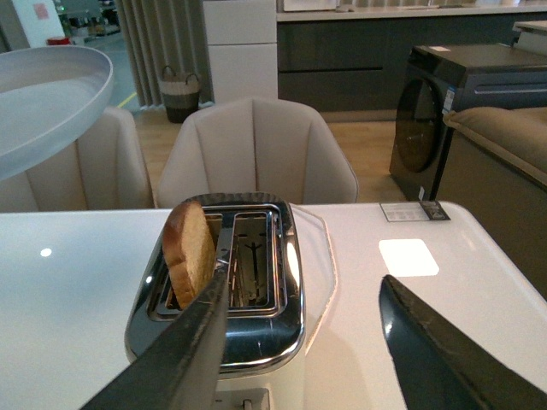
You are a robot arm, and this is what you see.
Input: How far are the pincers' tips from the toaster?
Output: Approximately 31.3 cm.
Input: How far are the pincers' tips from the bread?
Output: Approximately 23.3 cm.
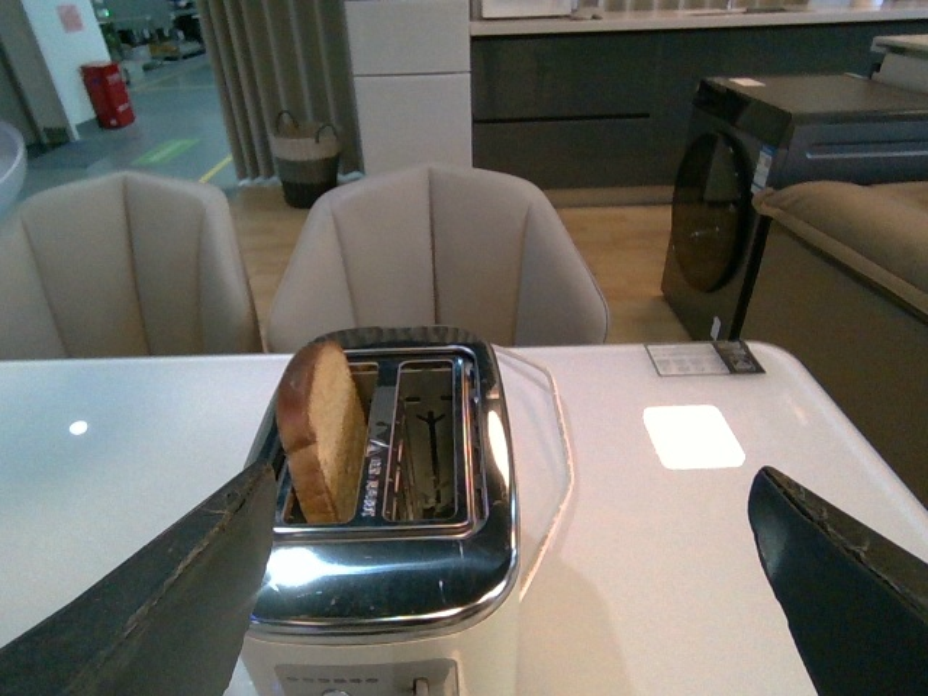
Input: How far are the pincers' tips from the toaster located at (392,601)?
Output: Approximately 17.6 cm.
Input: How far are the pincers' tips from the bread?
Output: Approximately 23.3 cm.
